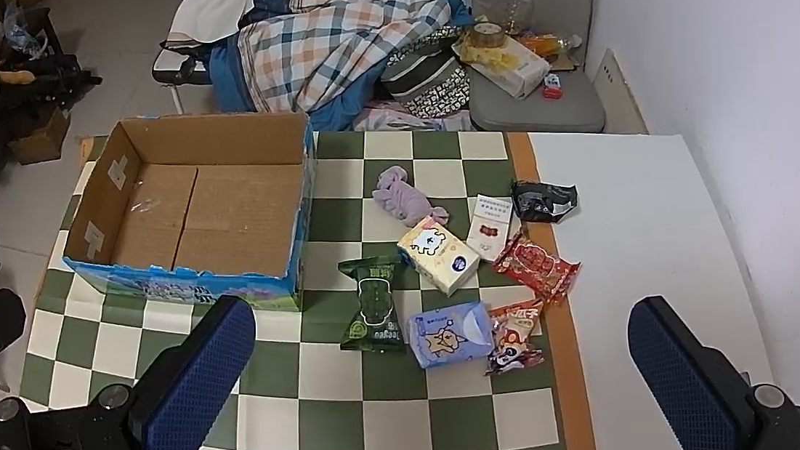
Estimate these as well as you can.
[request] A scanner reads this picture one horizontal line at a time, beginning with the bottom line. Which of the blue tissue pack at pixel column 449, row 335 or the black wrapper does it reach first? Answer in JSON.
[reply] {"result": "the blue tissue pack"}
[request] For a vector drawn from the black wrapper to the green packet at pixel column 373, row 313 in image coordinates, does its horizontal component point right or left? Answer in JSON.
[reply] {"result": "left"}
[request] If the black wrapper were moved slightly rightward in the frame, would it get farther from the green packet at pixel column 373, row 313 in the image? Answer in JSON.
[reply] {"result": "yes"}
